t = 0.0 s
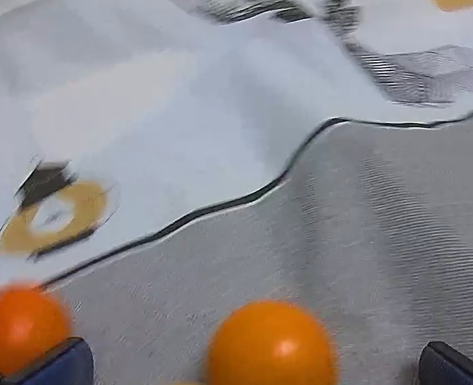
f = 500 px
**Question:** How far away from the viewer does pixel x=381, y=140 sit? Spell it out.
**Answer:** Twenty-three centimetres

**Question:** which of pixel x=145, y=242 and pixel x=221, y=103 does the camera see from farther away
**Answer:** Pixel x=221, y=103

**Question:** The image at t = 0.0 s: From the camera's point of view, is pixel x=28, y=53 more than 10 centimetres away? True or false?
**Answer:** True

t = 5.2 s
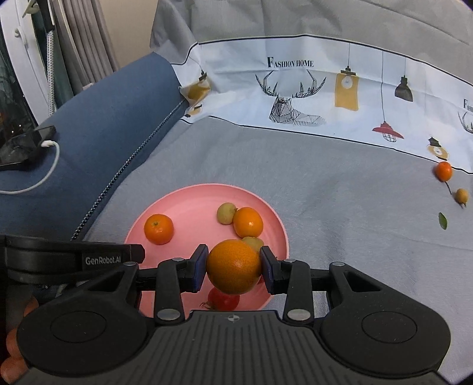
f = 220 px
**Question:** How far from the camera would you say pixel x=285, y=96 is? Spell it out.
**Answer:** Fifty centimetres

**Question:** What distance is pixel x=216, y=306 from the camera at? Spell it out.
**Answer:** Twenty centimetres

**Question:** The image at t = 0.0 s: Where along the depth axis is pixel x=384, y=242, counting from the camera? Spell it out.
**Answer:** Eighteen centimetres

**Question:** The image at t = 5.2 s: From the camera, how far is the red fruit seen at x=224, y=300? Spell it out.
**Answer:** Twenty centimetres

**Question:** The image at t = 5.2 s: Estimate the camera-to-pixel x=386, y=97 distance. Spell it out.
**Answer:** Forty-two centimetres

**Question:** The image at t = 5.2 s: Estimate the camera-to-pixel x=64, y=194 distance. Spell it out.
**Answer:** Twenty-four centimetres

